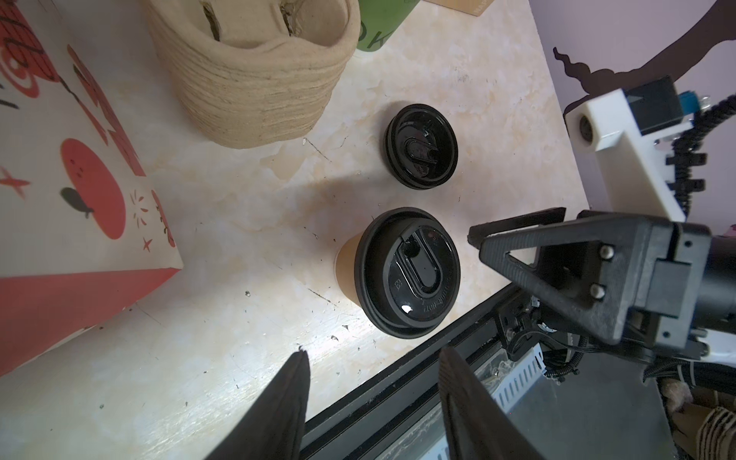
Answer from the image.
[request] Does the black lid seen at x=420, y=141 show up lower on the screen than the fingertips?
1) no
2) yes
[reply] 1) no
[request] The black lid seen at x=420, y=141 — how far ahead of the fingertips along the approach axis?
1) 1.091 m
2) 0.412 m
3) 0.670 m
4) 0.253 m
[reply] 4) 0.253 m
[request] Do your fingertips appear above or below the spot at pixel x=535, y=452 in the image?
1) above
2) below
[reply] 1) above
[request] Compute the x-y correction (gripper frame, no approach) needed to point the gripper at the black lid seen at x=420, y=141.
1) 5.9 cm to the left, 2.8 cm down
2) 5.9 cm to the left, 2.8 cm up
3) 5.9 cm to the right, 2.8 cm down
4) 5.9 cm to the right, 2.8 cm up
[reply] 4) 5.9 cm to the right, 2.8 cm up
